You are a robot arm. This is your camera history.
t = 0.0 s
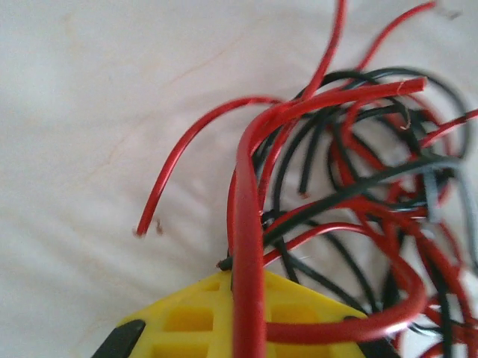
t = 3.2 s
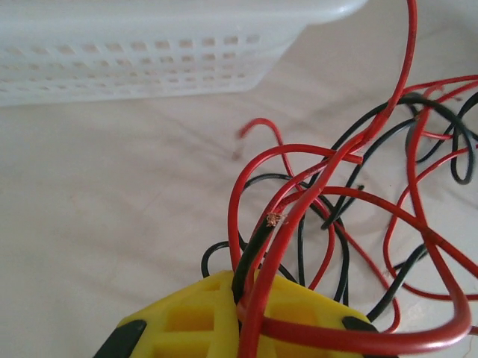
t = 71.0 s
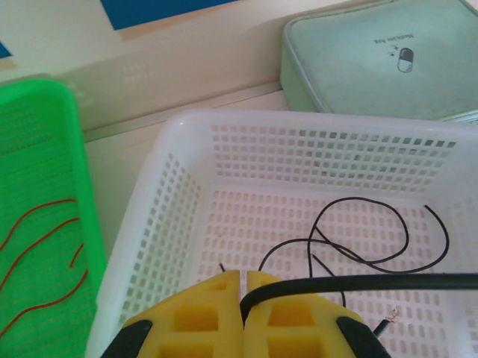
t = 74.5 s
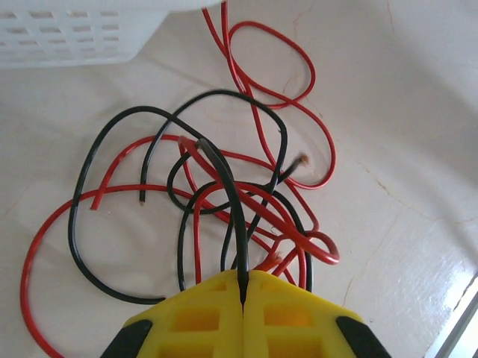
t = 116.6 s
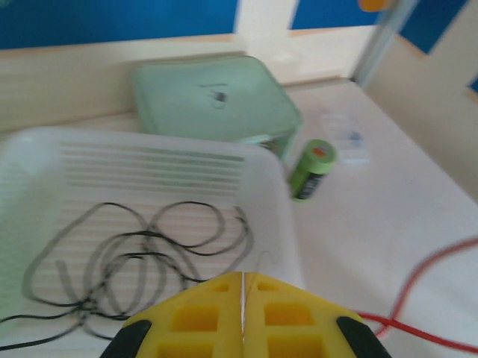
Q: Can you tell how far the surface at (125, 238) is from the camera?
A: about 40.5 cm
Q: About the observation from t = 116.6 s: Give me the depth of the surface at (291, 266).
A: about 32.0 cm
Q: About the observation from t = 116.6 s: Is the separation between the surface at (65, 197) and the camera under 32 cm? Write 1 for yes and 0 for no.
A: 0
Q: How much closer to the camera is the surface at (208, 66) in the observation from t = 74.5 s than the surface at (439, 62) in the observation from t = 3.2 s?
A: 4.3 cm
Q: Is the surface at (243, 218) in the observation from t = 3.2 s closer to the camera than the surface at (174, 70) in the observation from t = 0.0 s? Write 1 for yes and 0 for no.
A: 0
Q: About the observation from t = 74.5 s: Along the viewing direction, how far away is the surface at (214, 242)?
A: about 17.9 cm
